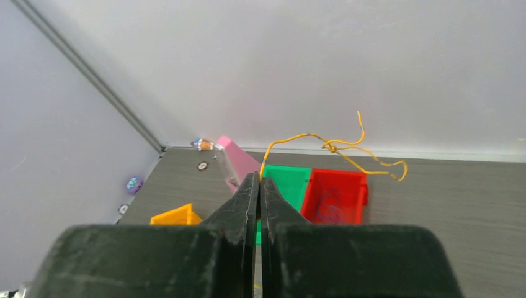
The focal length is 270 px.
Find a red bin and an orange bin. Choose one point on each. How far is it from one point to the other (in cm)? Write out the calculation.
Red bin: pixel (337, 194), depth ≈ 62.4 cm
Orange bin: pixel (180, 216), depth ≈ 69.2 cm
Gap in the image plane ≈ 39.4 cm
Depth gap = 69.2 − 62.4 = 6.8 cm
Distance = √(gap in the image plane² + depth gap²) = √(39.4² + 6.8²) = 40.0 cm
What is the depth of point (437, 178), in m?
0.578
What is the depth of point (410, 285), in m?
0.030
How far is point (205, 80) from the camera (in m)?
0.701
